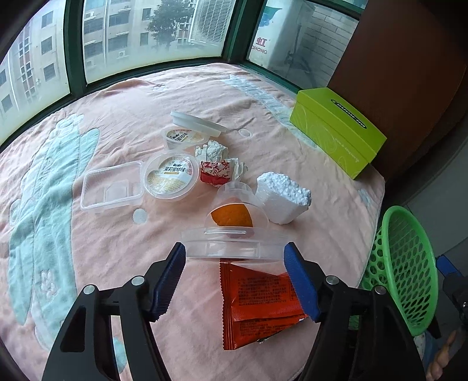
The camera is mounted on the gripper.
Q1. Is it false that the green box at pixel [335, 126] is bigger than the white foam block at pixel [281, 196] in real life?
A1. No.

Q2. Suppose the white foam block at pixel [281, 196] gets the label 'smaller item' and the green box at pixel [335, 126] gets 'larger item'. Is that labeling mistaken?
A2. No.

